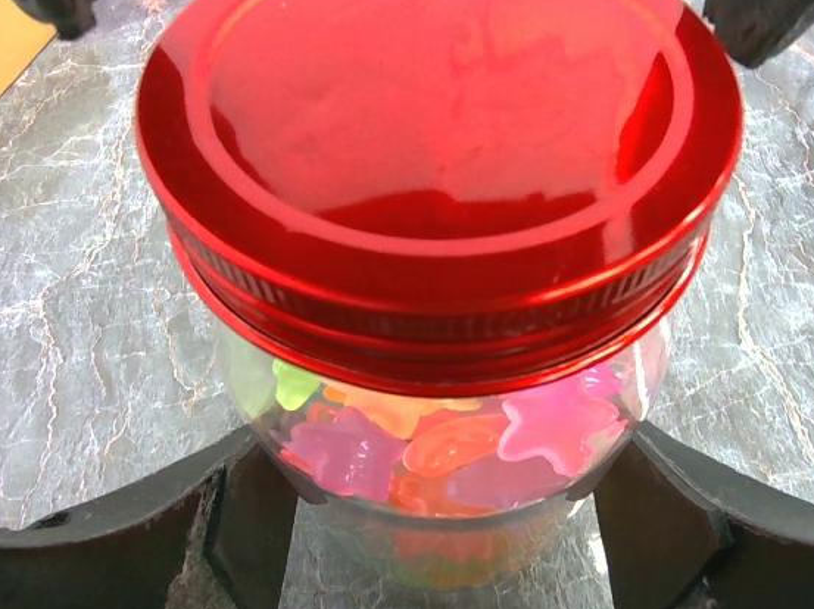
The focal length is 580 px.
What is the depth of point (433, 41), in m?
0.062
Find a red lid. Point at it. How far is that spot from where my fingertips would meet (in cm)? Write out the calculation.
Where the fingertips would meet: at (449, 409), depth ≈ 14.9 cm
Red lid: at (442, 189), depth ≈ 5.1 cm
Forward = object depth − fingertip depth = 5.1 − 14.9 = -9.8 cm
Right of the fingertips ≈ 0.0 cm
Down from the fingertips ≈ -3.2 cm
Straight-line distance = √(forward² + right² + down²) = √((-9.8)² + 0.0² + (-3.2)²) = 10.3 cm
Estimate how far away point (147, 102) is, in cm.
5.6
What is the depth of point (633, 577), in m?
0.112
